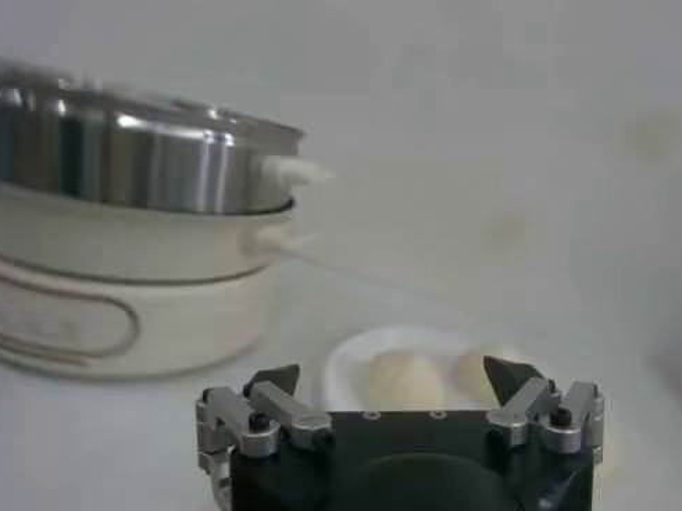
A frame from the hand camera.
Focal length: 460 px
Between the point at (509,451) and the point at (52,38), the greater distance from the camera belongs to the point at (52,38).
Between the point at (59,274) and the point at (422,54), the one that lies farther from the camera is the point at (422,54).
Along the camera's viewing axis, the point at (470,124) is 25.9 inches out.
